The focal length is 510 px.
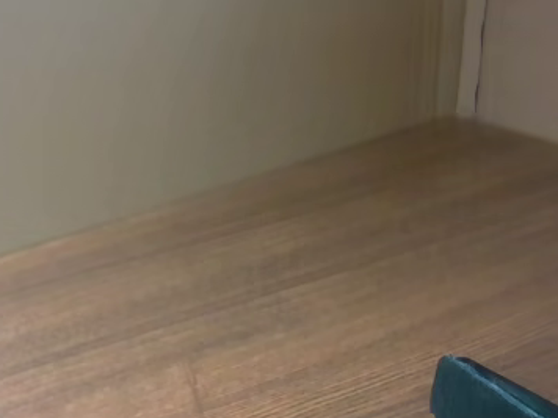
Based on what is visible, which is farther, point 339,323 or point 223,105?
point 223,105

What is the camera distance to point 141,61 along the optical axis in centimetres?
54.1

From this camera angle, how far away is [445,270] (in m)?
0.44

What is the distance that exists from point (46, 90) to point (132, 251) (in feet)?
0.65

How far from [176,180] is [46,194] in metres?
0.15

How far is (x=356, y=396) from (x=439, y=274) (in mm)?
145

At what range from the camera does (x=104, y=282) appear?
0.48 meters

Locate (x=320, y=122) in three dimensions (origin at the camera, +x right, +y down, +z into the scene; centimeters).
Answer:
(5.1, -11.1, 66.5)

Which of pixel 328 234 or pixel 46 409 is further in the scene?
pixel 328 234

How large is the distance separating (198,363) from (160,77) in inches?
12.92

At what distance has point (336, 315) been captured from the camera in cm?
40.5

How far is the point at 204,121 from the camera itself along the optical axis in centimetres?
60.0

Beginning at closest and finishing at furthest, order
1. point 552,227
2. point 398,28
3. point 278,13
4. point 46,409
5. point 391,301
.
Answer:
point 46,409, point 391,301, point 552,227, point 278,13, point 398,28

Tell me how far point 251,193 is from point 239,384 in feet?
0.98

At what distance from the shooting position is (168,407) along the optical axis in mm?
339

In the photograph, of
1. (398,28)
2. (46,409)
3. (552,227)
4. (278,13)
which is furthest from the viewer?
(398,28)

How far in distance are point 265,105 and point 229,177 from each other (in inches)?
3.95

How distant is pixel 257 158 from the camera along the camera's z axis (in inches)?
25.61

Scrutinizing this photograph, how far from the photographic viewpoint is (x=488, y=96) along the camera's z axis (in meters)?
0.69

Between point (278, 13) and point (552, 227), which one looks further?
point (278, 13)

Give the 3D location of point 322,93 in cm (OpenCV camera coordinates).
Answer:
(5.2, -14.6, 64.9)

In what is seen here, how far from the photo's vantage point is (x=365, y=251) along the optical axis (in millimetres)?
478

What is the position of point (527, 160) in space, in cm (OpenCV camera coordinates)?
(26.5, -5.3, 59.5)
